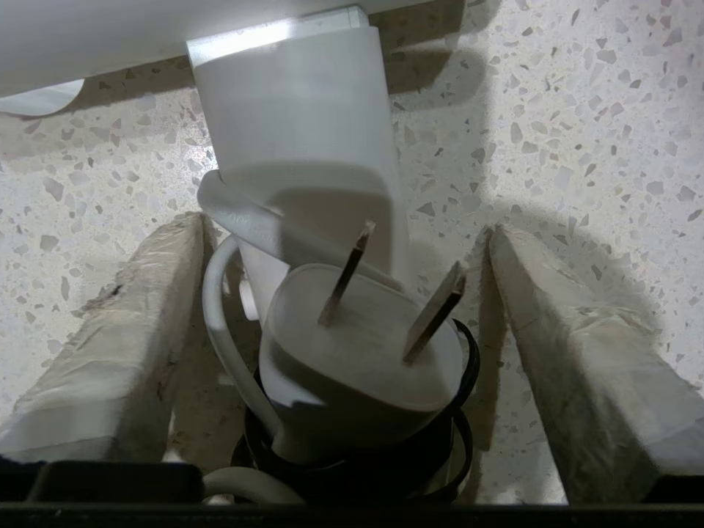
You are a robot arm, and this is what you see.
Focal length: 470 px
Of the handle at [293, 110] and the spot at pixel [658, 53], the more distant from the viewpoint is the spot at pixel [658, 53].
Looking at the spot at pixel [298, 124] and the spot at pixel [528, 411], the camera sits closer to the spot at pixel [298, 124].
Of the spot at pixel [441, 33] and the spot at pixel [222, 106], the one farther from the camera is the spot at pixel [441, 33].
